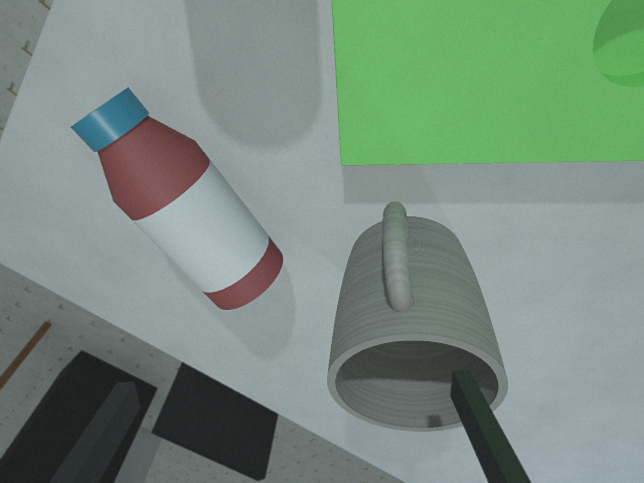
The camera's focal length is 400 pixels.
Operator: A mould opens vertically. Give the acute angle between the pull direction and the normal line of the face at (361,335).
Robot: ~90 degrees
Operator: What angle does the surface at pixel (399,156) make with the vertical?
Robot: ~90 degrees
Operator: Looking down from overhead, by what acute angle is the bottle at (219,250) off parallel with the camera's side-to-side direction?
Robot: ~61 degrees
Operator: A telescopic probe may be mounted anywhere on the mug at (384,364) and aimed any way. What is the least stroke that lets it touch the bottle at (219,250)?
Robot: ~0.034 m
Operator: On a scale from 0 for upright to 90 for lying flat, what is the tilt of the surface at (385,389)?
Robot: ~1 degree
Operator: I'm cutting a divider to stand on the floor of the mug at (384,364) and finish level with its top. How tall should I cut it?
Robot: ~0.079 m
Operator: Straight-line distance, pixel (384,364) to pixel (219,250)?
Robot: ~0.111 m
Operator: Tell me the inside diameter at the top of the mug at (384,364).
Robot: ~0.070 m
